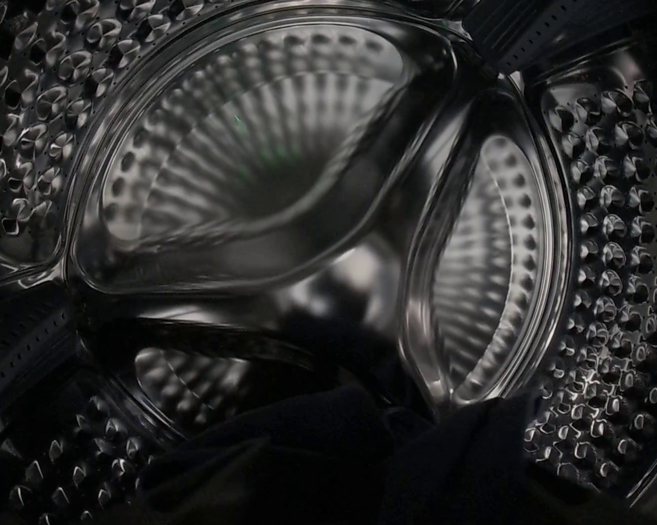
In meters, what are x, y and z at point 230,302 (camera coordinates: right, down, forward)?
(-0.069, 0.026, 0.176)

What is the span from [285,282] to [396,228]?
0.275ft

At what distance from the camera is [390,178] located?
17.5 centimetres

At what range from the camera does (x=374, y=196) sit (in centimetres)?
17.4

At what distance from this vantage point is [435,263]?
18.4 centimetres

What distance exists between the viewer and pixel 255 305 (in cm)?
17.6

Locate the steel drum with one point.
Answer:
(643, 224)

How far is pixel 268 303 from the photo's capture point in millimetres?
176

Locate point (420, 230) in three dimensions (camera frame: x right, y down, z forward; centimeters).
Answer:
(6.5, -2.4, 18.1)

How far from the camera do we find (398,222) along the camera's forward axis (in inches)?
6.96

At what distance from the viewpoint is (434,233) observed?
184 millimetres

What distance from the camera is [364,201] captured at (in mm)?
174
